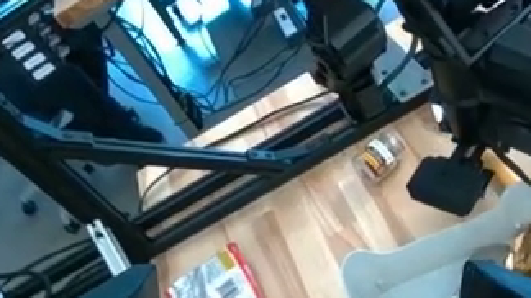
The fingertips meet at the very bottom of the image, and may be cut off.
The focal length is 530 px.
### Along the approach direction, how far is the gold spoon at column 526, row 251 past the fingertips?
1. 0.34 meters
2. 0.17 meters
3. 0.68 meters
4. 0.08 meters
1.

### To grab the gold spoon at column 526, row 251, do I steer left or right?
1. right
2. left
1.

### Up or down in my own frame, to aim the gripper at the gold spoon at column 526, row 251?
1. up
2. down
2.

